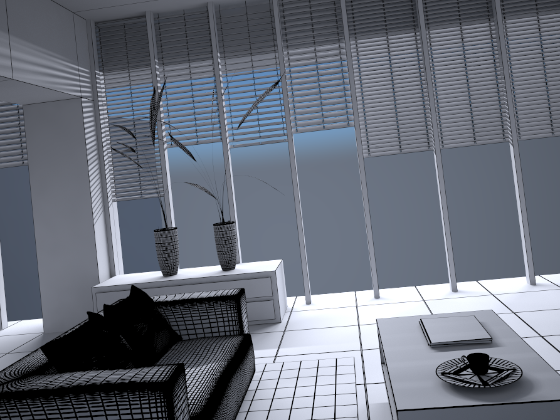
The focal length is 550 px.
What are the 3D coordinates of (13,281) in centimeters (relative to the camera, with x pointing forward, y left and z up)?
(1197, 566, -151)

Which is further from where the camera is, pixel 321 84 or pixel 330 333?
pixel 321 84

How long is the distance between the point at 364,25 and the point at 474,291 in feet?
8.99

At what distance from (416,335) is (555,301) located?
228cm

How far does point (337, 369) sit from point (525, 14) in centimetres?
380

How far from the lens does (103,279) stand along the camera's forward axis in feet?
18.0

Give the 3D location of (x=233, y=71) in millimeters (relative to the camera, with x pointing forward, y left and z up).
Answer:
(6487, 556, 1660)

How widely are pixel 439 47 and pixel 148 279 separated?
11.6ft

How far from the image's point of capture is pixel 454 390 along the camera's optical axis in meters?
2.19

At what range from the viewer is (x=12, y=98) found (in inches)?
195

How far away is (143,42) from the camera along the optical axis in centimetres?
576

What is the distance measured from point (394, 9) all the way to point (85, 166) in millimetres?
3361

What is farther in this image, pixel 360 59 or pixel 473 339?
pixel 360 59

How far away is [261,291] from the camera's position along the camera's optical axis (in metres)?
4.87

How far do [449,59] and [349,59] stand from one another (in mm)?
974

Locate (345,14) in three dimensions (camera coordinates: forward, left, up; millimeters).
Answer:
(5182, -637, 1885)

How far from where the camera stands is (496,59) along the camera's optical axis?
5168 millimetres

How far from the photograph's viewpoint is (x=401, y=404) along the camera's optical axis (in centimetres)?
212

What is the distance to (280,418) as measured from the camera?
3038mm

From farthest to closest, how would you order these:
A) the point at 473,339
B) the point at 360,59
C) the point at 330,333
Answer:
the point at 360,59 > the point at 330,333 > the point at 473,339

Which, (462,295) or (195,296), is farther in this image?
(462,295)

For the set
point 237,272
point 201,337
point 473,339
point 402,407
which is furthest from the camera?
point 237,272

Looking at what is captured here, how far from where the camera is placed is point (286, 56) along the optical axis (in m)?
5.39
